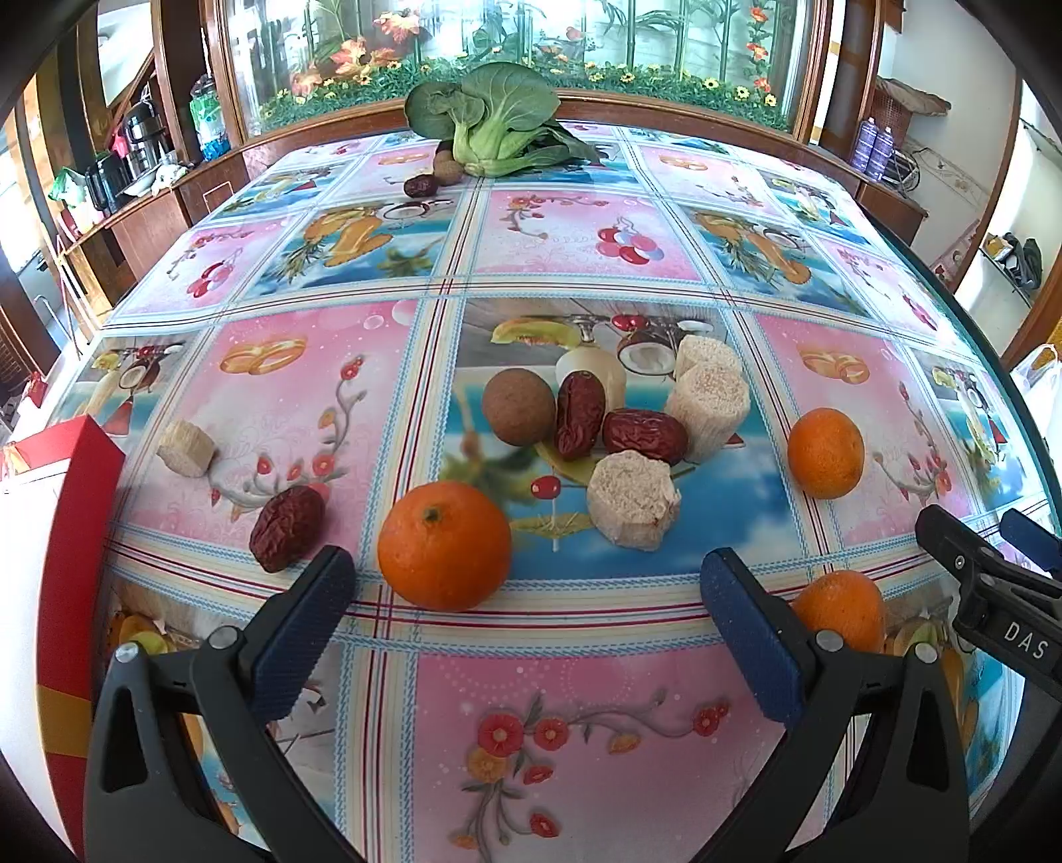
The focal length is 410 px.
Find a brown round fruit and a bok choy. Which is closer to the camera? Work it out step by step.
Brown round fruit: pixel (518, 407), depth ≈ 12.1 cm
Bok choy: pixel (492, 120), depth ≈ 23.6 cm
Depths: 12.1 < 23.6
Closer to the camera: brown round fruit
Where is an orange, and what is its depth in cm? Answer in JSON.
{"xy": [443, 546], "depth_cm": 8.4}
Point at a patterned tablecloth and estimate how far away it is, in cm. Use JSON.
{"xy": [571, 731], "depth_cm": 8.2}
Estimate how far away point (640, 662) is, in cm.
9.2
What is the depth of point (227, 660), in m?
0.053
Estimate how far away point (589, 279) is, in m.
0.185
